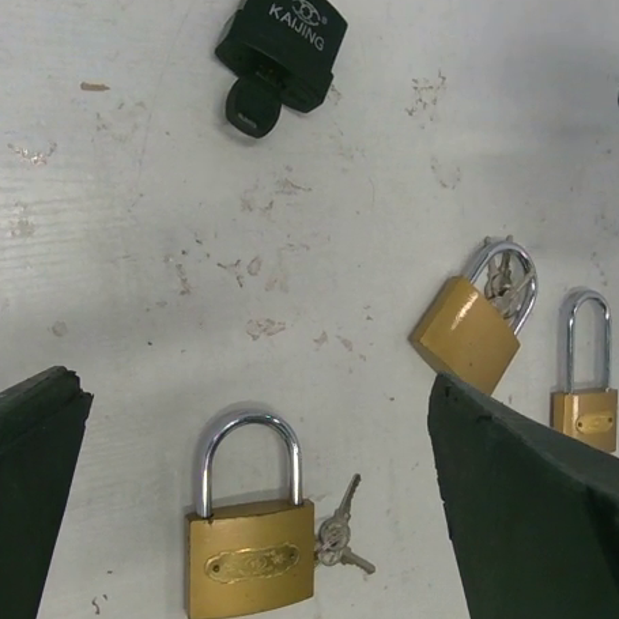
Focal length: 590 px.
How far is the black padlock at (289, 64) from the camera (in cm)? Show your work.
Real span: about 5.7 cm
Opposite edges: (223, 35), (330, 82)
Apparent span = sqrt((330 - 223)^2 + (82 - 35)^2) = 117 px
Depth = focal length * real span / apparent span = 590 * 5.7 / 117 = 28.7 cm
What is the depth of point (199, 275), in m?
0.29
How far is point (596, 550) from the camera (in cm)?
6.9
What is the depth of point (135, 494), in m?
0.28
